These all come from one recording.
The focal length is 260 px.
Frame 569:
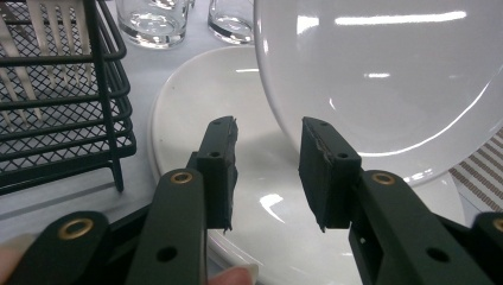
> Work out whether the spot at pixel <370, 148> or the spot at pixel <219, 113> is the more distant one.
the spot at pixel <219, 113>
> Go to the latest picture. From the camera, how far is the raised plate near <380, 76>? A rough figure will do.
approx. 15 cm
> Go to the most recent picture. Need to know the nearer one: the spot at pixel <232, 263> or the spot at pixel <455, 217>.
the spot at pixel <232, 263>
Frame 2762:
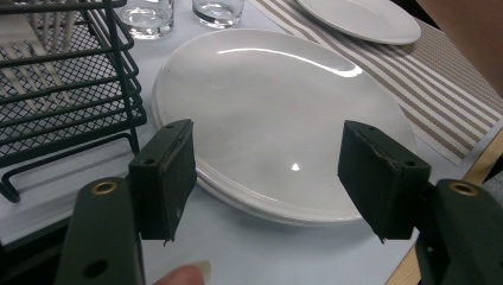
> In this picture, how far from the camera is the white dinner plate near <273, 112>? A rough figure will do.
approx. 22 cm
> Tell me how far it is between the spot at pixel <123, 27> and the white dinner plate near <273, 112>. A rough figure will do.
approx. 13 cm
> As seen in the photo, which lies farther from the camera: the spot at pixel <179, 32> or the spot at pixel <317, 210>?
the spot at pixel <179, 32>
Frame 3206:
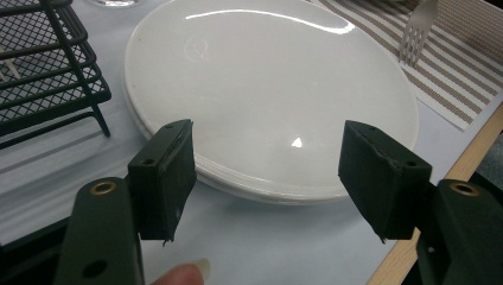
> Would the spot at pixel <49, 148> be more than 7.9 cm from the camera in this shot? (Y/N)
Y
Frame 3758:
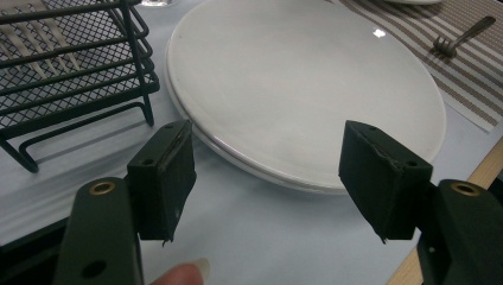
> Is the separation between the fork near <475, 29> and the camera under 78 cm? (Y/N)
Y
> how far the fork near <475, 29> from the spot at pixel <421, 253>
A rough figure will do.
approx. 38 cm
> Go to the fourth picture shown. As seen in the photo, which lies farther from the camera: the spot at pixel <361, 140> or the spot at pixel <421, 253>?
the spot at pixel <361, 140>
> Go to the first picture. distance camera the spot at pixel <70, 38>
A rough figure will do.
approx. 13 cm
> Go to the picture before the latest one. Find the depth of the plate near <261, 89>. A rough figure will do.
approx. 19 cm
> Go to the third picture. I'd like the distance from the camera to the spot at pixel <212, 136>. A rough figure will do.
approx. 16 cm
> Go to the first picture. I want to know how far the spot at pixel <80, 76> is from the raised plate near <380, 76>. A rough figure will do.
approx. 17 cm
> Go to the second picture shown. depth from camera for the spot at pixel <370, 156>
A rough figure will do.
approx. 9 cm
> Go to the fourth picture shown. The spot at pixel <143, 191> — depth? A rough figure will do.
approx. 7 cm
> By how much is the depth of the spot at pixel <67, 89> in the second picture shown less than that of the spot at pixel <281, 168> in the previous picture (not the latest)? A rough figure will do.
5 cm
